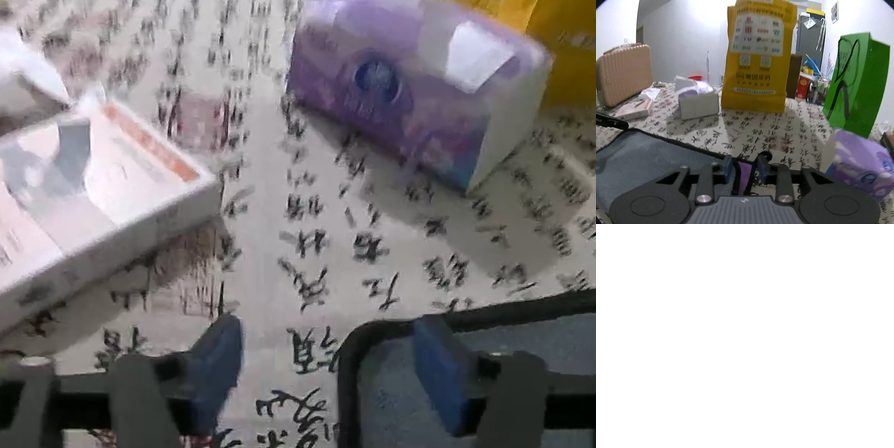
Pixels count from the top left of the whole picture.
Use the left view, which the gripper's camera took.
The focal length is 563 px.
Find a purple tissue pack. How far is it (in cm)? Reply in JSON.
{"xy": [407, 80], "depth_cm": 28.2}
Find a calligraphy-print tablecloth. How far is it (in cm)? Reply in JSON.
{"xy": [332, 200], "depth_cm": 28.1}
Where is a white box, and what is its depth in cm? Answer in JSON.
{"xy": [47, 206], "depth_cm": 21.7}
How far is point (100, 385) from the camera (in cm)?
8.8
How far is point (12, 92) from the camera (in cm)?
28.9
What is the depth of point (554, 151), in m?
0.349
